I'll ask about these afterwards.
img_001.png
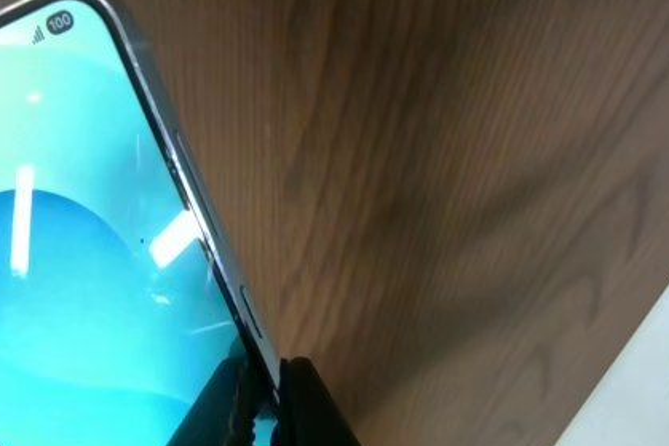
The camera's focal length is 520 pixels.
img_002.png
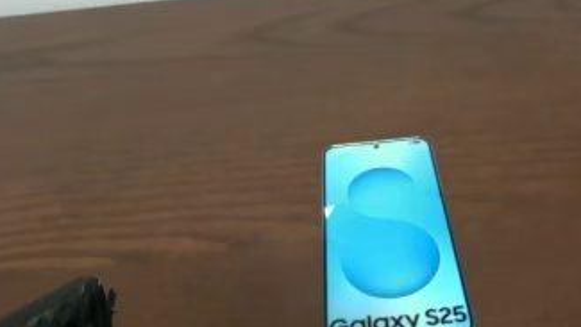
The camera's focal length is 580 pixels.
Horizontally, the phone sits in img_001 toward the left.
